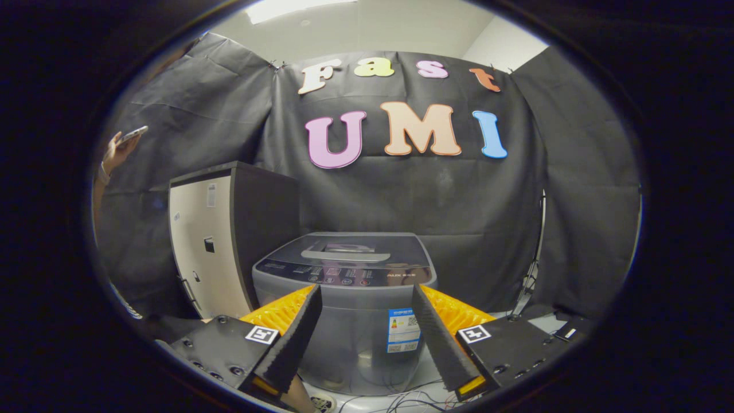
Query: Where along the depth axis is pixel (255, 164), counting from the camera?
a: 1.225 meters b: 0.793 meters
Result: b: 0.793 meters
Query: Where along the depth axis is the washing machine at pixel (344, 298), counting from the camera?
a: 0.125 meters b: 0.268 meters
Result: b: 0.268 meters
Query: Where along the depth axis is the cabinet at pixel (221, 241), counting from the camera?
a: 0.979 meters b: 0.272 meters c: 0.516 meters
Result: b: 0.272 meters
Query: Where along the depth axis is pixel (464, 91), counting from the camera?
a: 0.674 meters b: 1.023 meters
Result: a: 0.674 meters
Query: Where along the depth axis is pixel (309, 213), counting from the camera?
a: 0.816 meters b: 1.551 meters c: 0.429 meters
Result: a: 0.816 meters
